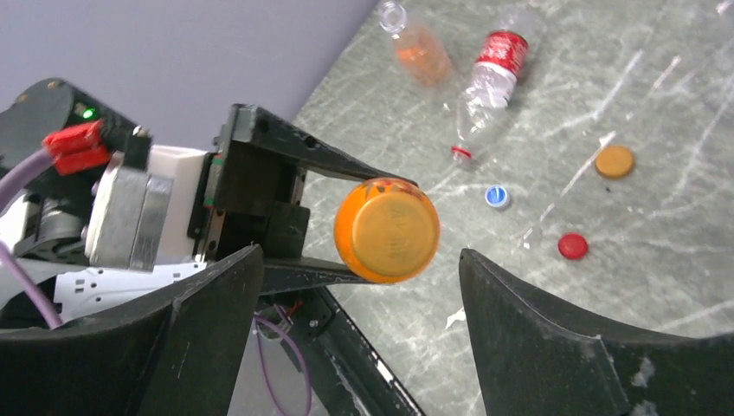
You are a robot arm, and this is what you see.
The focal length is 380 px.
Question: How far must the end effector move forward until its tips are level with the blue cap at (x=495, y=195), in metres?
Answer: 0.256 metres

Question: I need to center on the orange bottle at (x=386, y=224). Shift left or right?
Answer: right

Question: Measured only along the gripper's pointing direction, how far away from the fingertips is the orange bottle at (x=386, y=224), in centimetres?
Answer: 2.2 centimetres

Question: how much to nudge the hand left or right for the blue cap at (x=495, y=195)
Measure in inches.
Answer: 6.6 inches right

